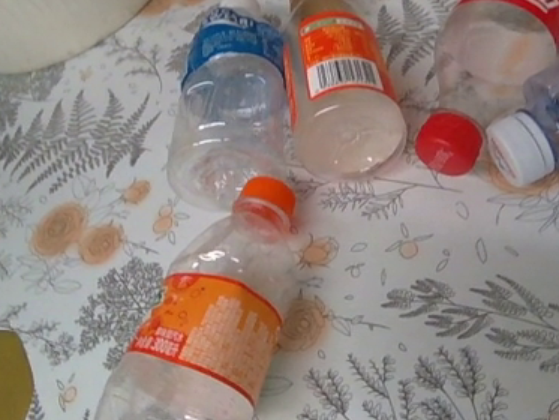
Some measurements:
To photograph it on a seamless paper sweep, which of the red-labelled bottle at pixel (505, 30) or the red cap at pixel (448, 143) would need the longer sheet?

the red-labelled bottle

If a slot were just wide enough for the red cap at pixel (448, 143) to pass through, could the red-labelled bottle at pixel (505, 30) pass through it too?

no

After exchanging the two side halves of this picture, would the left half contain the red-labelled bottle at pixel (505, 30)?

yes

